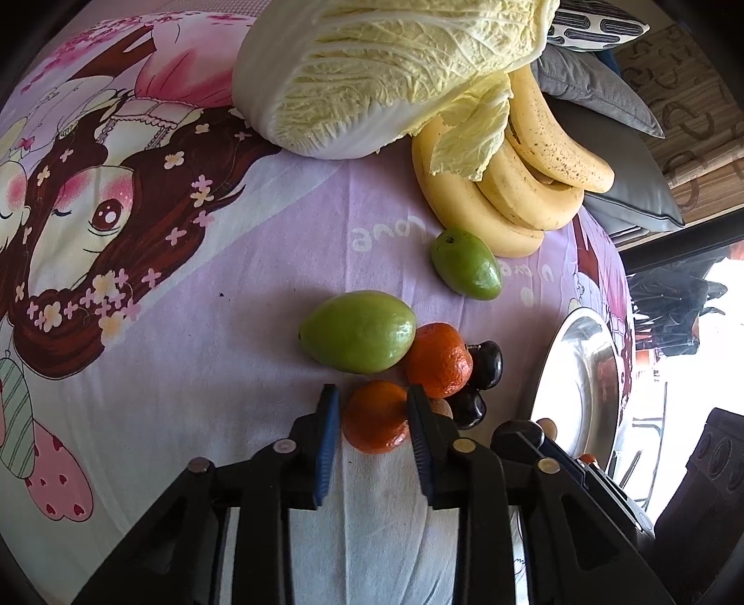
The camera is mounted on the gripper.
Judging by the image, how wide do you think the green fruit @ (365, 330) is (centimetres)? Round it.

The real-world width of the green fruit @ (365, 330) is close to 5 centimetres.

